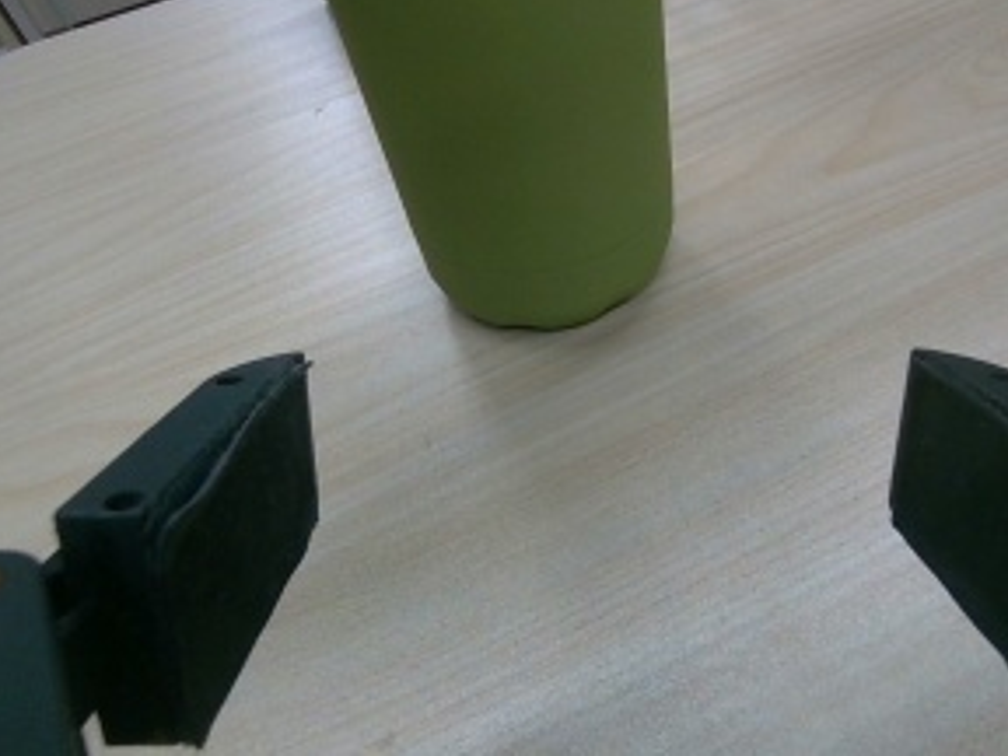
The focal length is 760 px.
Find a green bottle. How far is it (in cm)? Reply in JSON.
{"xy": [498, 12], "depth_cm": 14.2}
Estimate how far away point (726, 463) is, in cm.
16.5
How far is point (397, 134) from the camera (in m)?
0.170
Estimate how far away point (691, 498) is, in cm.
16.0
